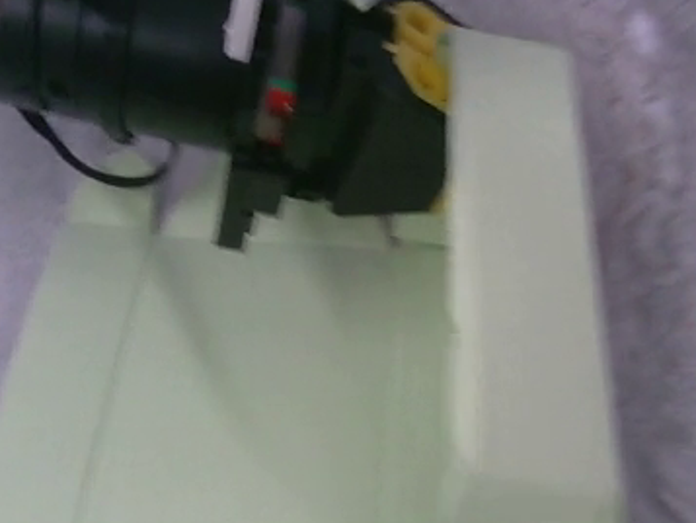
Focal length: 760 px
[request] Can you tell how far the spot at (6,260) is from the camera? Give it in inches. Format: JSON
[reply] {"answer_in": 12.8}
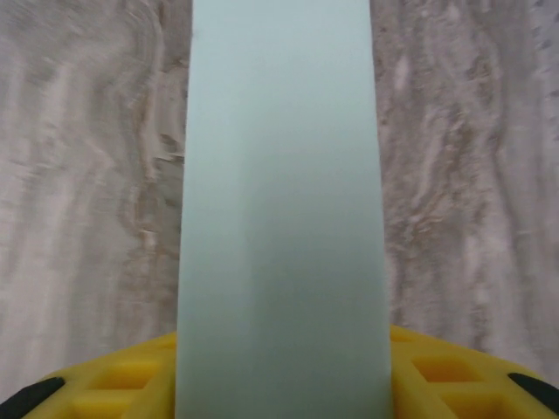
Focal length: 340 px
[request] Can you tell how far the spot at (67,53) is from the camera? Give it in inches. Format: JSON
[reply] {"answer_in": 5.6}
